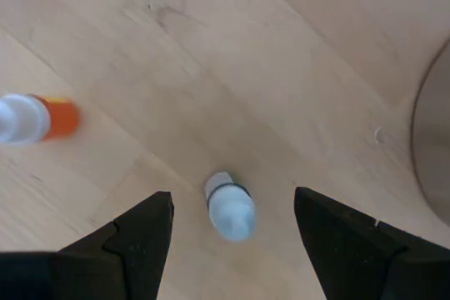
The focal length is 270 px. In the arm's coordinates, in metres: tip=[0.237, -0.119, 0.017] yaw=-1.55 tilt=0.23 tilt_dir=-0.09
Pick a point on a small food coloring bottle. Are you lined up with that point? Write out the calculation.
Small food coloring bottle: pixel (229, 207)
Where the gripper would land: (234, 197)
Error right in the picture ~ -0.004 m
Error up in the picture ~ 0.001 m
Picture right, in the arm's axes = (cos(yaw), sin(yaw)) = (cos(-1.55), sin(-1.55)) = (0.021, -1.000)
Picture up, in the arm's axes = (-sin(yaw), cos(yaw)) = (1.000, 0.021)
Move = error right * picture right + error up * picture up = -0.004 * (0.021, -1.000) + 0.001 * (1.000, 0.021) = (0.001, 0.004) m
New position = tip + move = (0.237, -0.119) + (0.001, 0.004) = (0.238, -0.115) m
Distance to move = sqrt(0.001**2 + 0.004**2) = 0.004 m
Lined up (within 0.02 m)? 0.004 < 0.02, so yes
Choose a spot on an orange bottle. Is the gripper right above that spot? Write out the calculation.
Orange bottle: pixel (17, 118)
Where the gripper would land: (234, 197)
Error right in the picture ~ -0.073 m
Error up in the picture ~ 0.031 m
Picture right, in the arm's axes = (cos(yaw), sin(yaw)) = (cos(-1.55), sin(-1.55)) = (0.021, -1.000)
Picture up, in the arm's axes = (-sin(yaw), cos(yaw)) = (1.000, 0.021)
Move = error right * picture right + error up * picture up = -0.073 * (0.021, -1.000) + 0.031 * (1.000, 0.021) = (0.029, 0.074) m
New position = tip + move = (0.237, -0.119) + (0.029, 0.074) = (0.266, -0.045) m
Distance to move = sqrt(0.029**2 + 0.074**2) = 0.079 m
Lined up (within 0.02 m)? 0.079 >= 0.02, so no
